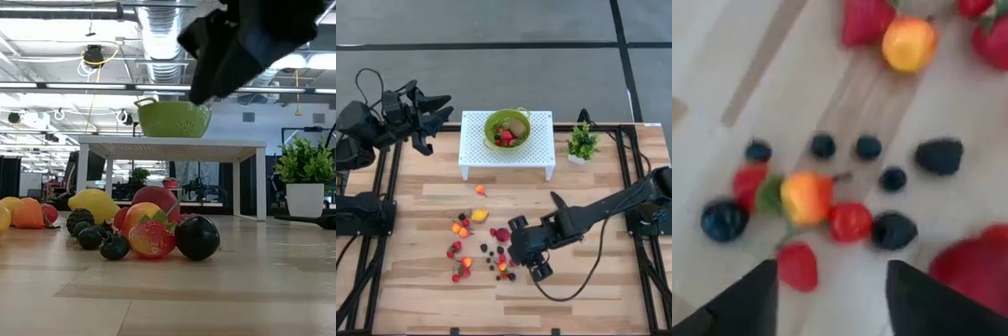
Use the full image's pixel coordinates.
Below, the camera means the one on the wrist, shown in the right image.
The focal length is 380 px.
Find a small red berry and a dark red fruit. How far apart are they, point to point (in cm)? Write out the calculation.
Small red berry: at (798, 266), depth ≈ 19.9 cm
Dark red fruit: at (983, 270), depth ≈ 18.6 cm
Gap in the image plane ≈ 9.1 cm
Depth gap = 19.9 − 18.6 = 1.3 cm
Straight-line distance = √(gap in the image plane² + depth gap²) = √(9.1² + 1.3²) = 9.2 cm
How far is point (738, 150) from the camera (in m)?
0.226
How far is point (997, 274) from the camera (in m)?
0.186
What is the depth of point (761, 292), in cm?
8.2
